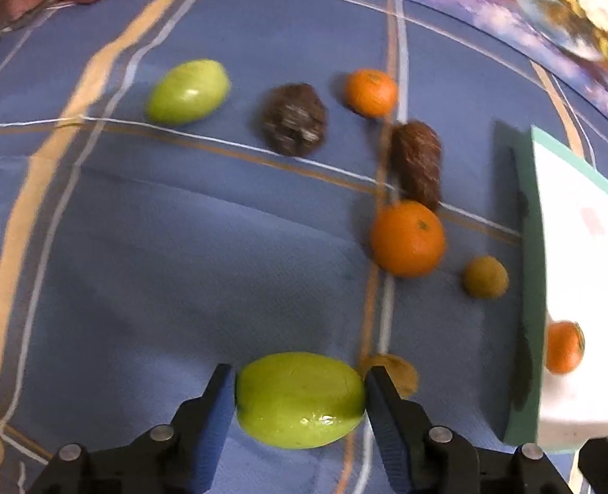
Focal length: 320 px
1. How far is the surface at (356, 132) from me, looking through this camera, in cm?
About 19.9 centimetres
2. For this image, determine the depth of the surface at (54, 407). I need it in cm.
About 12.0 centimetres
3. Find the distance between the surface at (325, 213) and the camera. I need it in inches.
About 6.9 inches
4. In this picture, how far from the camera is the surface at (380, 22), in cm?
About 25.2 centimetres
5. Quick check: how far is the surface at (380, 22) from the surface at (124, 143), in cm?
About 25.2 centimetres
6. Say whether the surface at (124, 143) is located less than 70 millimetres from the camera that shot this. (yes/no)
No
